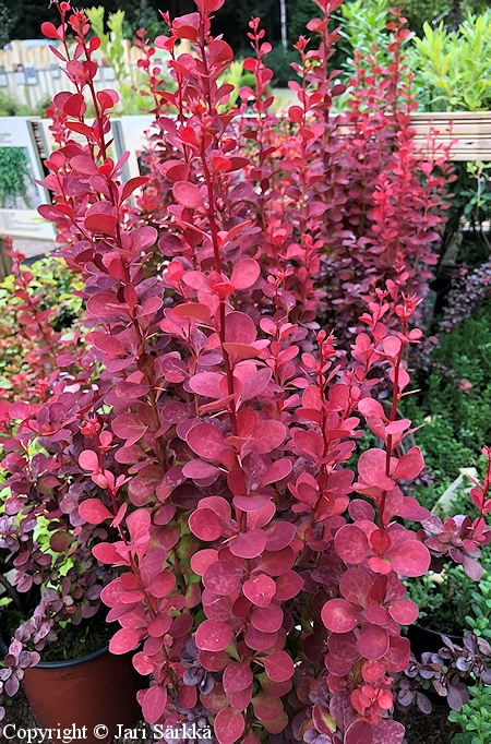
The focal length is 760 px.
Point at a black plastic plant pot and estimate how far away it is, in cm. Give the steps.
Location: (429, 639)
Edges: (409, 639), (463, 640)
Apparent span = sqrt((463 - 409)**2 + (640 - 639)**2) = 54 px
Actual span ~ 8.0 cm
Depth = focal length * actual span / apparent span = 760 * 8.0 / 54 = 112.6 cm
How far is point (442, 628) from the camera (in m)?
1.138
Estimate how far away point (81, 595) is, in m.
1.054
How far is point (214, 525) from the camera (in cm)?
78.5
